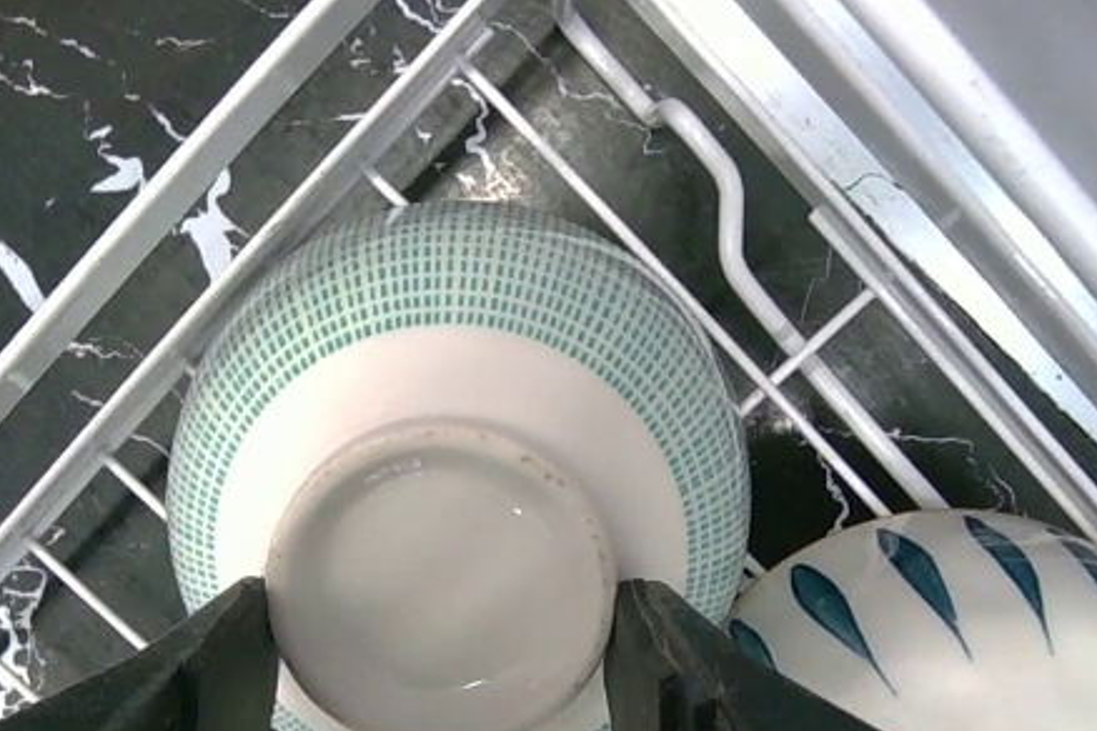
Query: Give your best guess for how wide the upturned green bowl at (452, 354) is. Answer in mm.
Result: ~79 mm
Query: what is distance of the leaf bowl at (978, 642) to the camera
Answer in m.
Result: ~0.170 m
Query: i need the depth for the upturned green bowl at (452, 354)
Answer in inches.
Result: ~5.5 in
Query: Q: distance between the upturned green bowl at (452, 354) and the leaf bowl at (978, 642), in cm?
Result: ~10.5 cm
